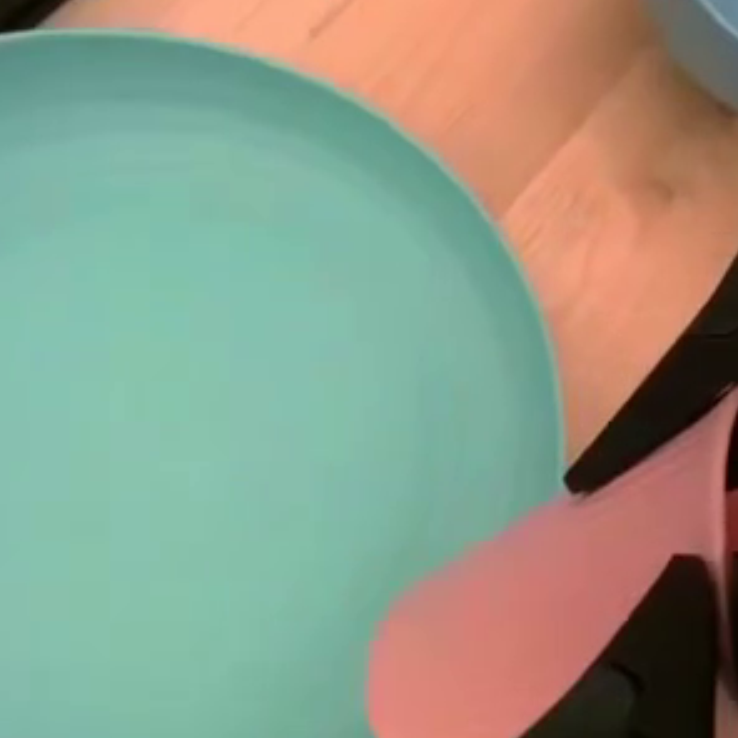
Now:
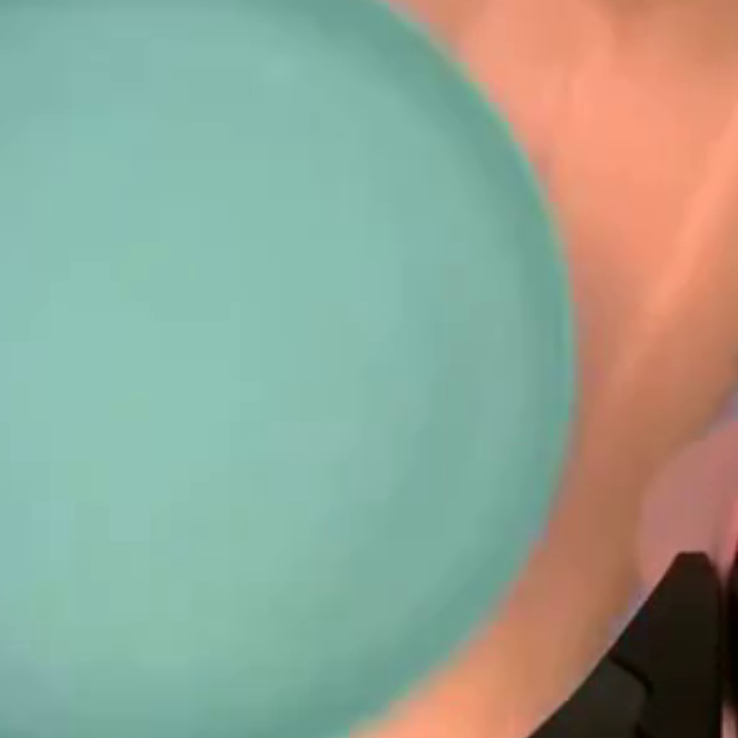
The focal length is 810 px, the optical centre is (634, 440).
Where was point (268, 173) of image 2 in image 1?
[303, 291]
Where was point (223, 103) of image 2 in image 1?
[276, 223]
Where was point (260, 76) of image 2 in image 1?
[316, 205]
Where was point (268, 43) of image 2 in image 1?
[329, 178]
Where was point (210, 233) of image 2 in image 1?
[237, 336]
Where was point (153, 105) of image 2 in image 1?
[211, 214]
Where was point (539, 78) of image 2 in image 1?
[567, 251]
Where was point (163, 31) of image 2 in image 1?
[236, 151]
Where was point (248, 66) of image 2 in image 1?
[307, 194]
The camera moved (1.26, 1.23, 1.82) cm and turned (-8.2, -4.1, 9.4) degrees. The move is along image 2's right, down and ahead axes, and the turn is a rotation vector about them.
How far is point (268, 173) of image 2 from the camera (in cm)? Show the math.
Match in image 1: (303, 291)
Lens distortion: small
With the camera's turn undone = (303, 291) rotated by (8.2, 4.1, -9.4) degrees = (330, 226)
Disparity in x = 330 - 268 = 62 px
Pixels from centre = 330 - 634 = -304 px
Depth = (focal length * move right - pixels from centre * move ahead) / disparity = (810 * 1.26 - (-304) * 1.82) / 62 = (1020.6 - (-553.28)) / 62 = 1573.88 / 62 = 25.4 cm
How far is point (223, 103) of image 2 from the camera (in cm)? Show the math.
Match in image 1: (276, 223)
Lens distortion: small
With the camera's turn undone = (276, 223) rotated by (8.2, 4.1, -9.4) degrees = (289, 161)
Disparity in x = 289 - 223 = 66 px
Pixels from centre = 289 - 634 = -345 px
Depth = (focal length * move right - pixels from centre * move ahead) / disparity = (810 * 1.26 - (-345) * 1.82) / 66 = (1020.6 - (-627.9)) / 66 = 1648.5 / 66 = 25.0 cm
